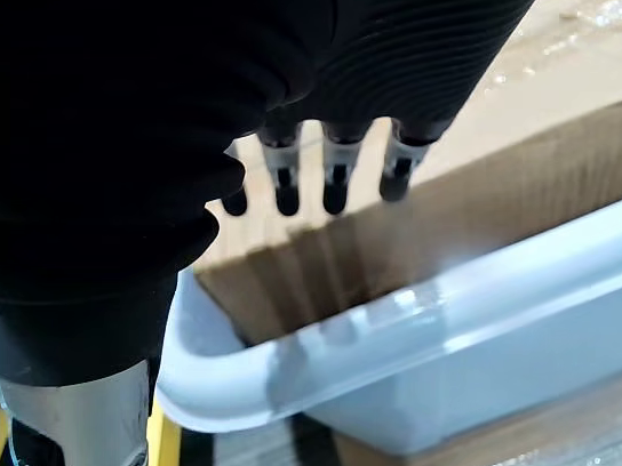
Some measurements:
[request] Estimate the true distance between the surface at (119, 363) and the surface at (285, 107).
[reply] Approximately 2.9 in.
[request] Is the surface at (508, 425) further back in the scene than the surface at (606, 165)? (Y/N)
[reply] Y
[request] What distance separates the surface at (580, 422) from the camera?
[reply] I'd estimate 17.8 in.
